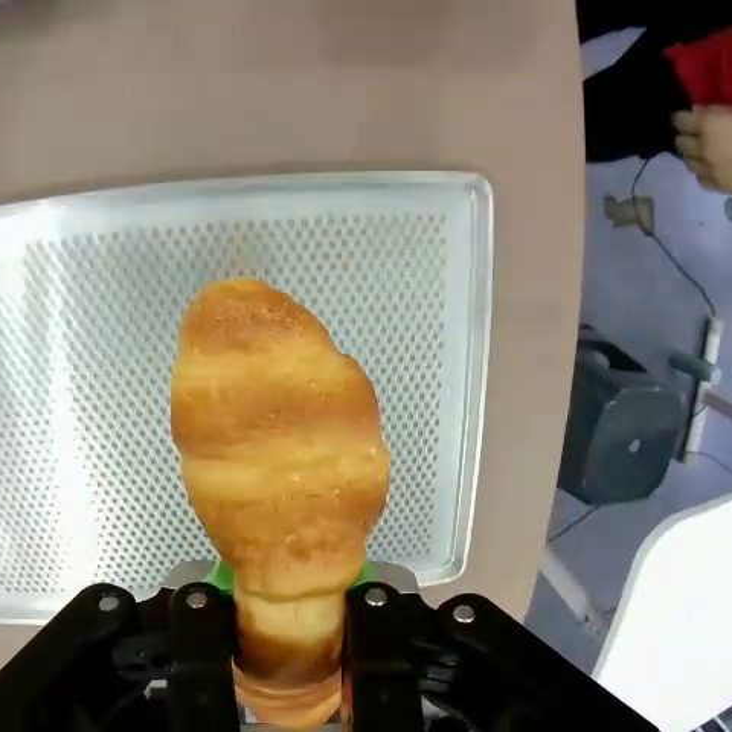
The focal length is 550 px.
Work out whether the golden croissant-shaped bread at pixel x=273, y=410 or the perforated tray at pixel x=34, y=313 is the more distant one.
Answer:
the perforated tray
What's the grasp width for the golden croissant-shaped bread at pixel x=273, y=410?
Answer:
about 4.2 centimetres
